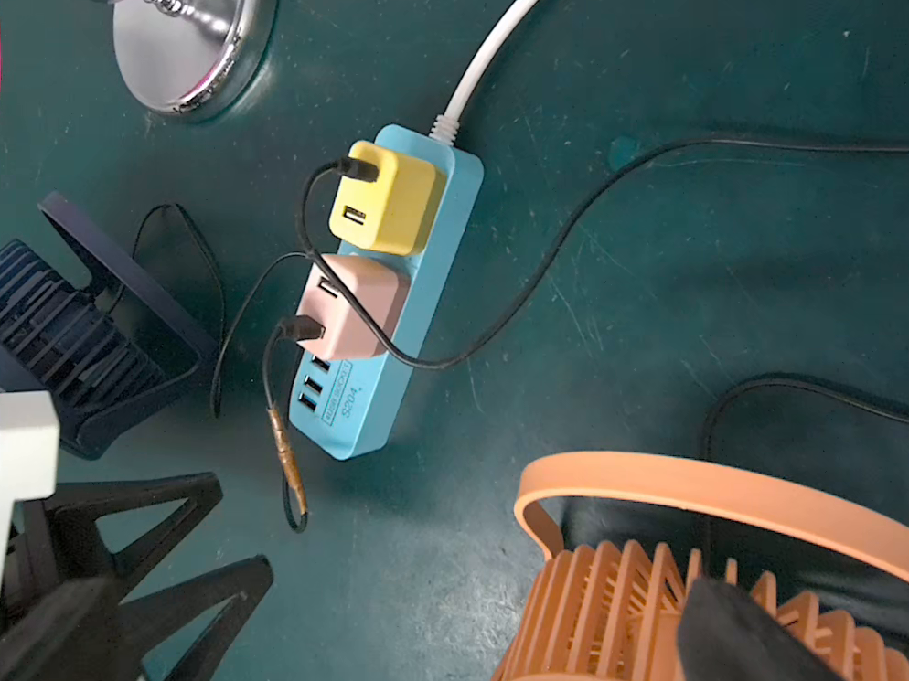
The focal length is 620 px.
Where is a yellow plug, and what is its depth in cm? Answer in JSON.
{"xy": [381, 213], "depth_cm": 27.2}
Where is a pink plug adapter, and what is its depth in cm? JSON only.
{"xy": [376, 281], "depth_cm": 29.3}
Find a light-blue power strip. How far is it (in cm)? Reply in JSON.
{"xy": [351, 419], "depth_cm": 31.3}
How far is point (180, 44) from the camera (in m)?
0.410
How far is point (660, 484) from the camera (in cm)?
17.4
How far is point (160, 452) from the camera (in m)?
0.431
